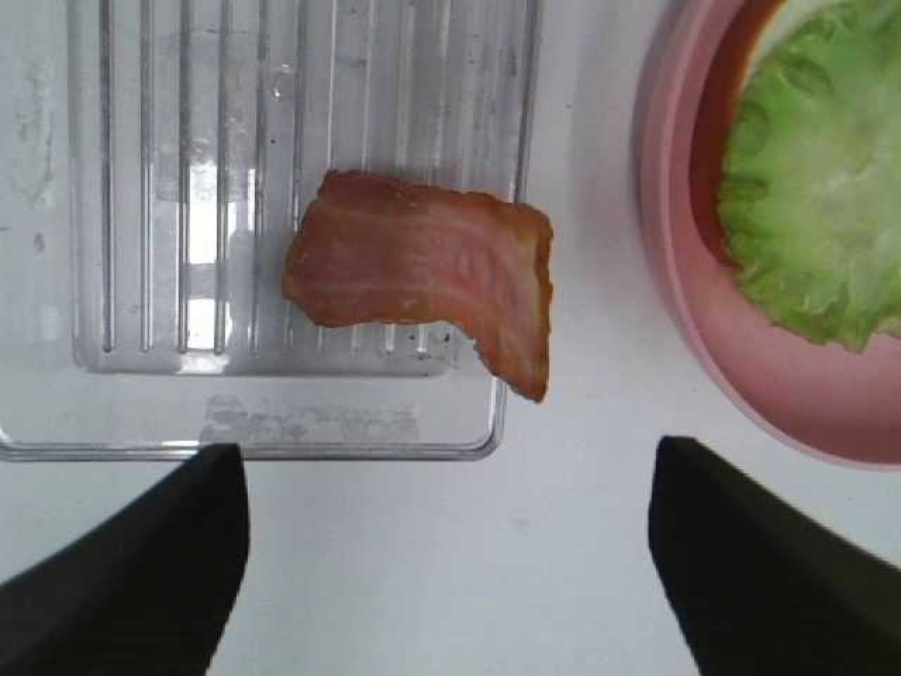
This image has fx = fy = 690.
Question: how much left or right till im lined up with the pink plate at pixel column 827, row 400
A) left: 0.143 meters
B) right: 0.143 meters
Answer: B) right: 0.143 meters

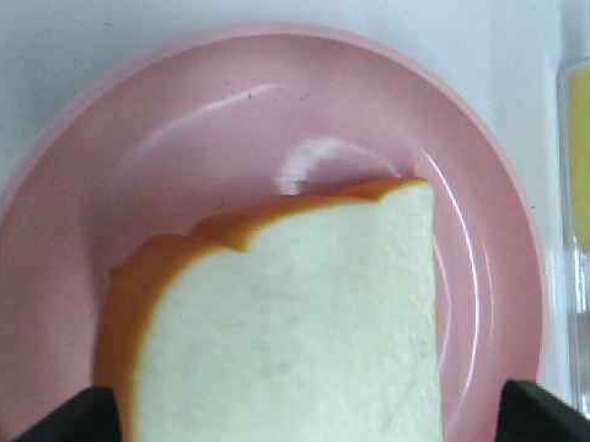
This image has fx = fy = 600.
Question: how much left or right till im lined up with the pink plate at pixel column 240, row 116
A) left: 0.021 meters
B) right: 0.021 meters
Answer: A) left: 0.021 meters

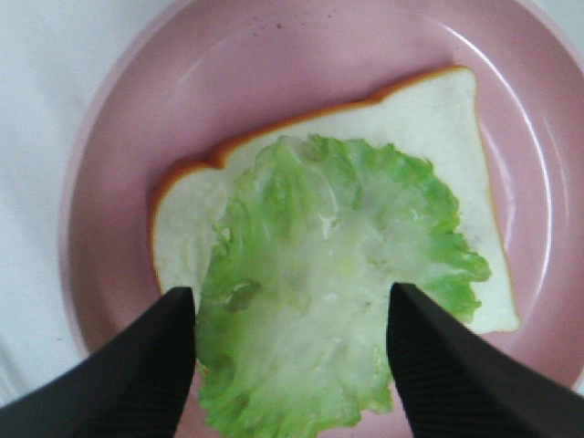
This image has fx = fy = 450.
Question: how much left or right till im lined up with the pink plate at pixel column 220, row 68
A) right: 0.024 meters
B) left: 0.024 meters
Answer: B) left: 0.024 meters

